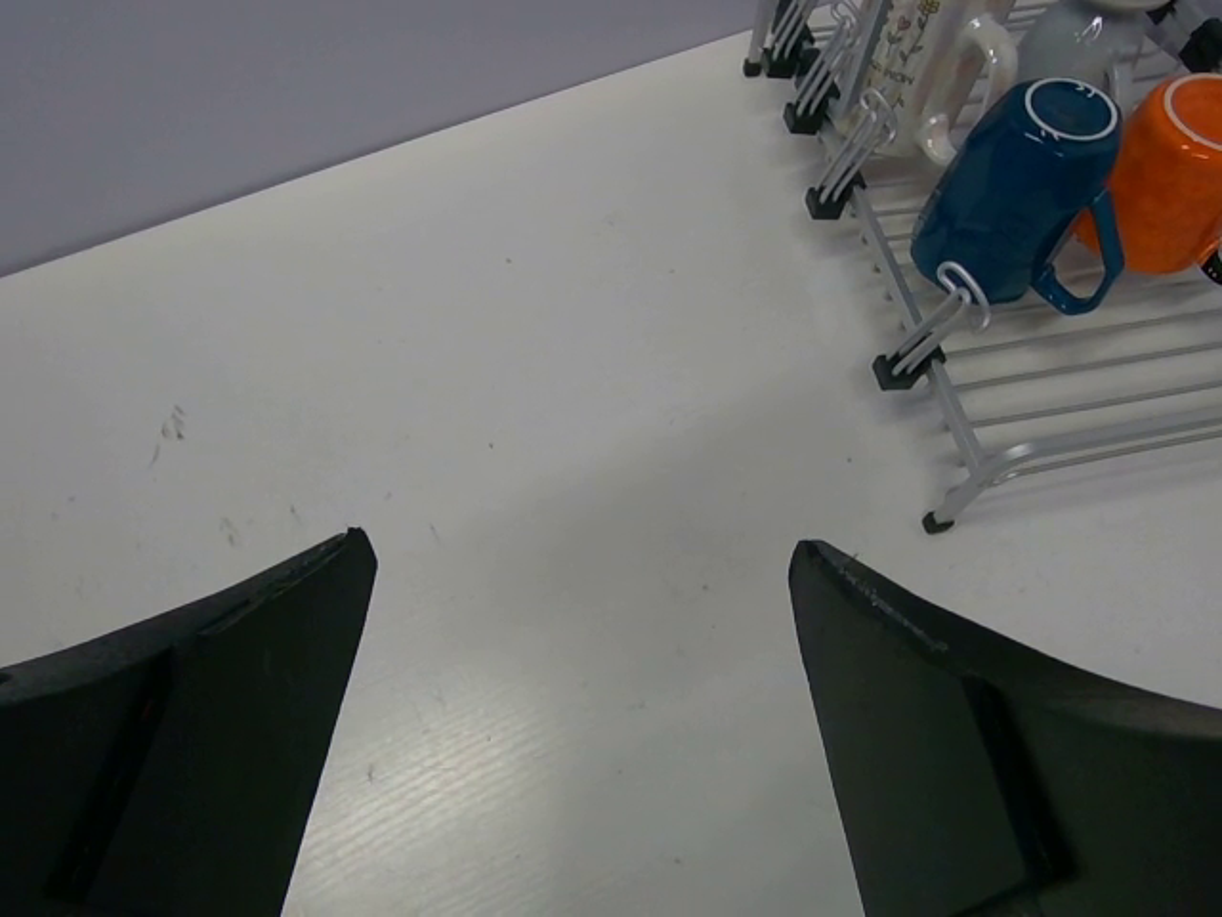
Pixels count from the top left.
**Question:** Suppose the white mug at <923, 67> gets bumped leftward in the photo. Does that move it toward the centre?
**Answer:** yes

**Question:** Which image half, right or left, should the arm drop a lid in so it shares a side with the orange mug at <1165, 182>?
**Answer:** right

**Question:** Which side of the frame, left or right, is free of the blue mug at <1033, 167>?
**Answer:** left

